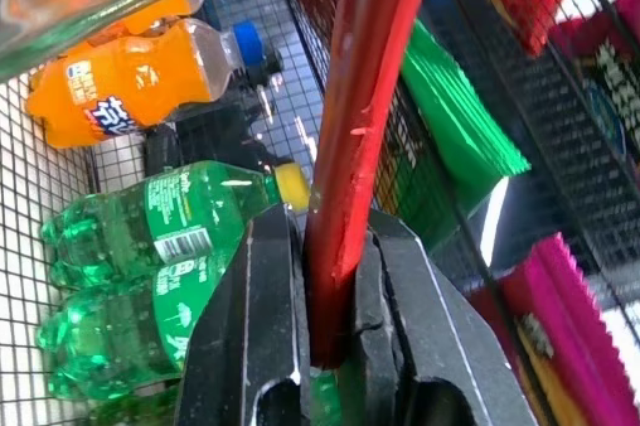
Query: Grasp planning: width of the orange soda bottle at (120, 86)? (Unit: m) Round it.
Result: 0.06m.
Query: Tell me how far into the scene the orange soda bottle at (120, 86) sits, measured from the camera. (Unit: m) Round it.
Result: 0.31m.
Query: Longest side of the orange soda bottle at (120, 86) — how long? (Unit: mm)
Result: 157mm.
